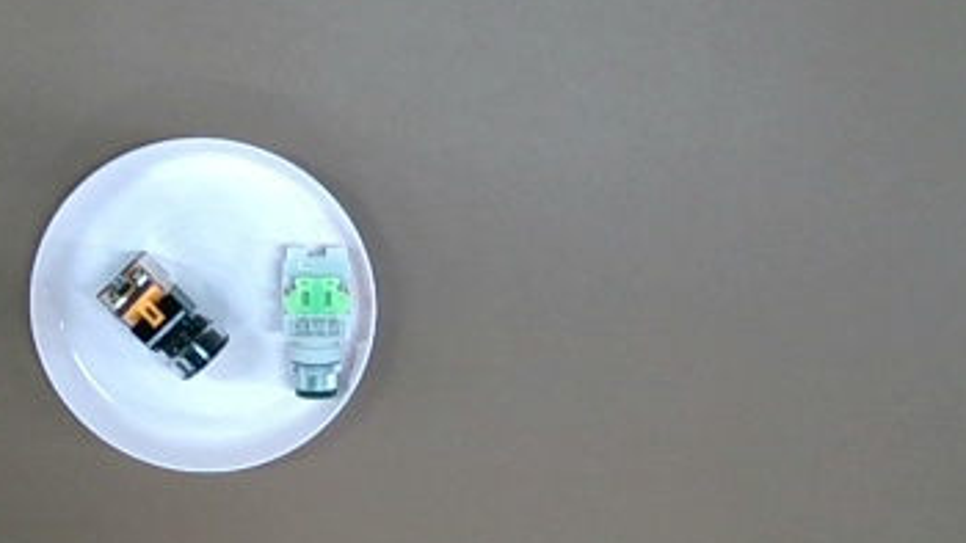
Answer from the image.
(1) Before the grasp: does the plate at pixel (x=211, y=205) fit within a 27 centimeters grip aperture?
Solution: Yes
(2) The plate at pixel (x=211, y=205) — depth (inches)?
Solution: 22.8 inches
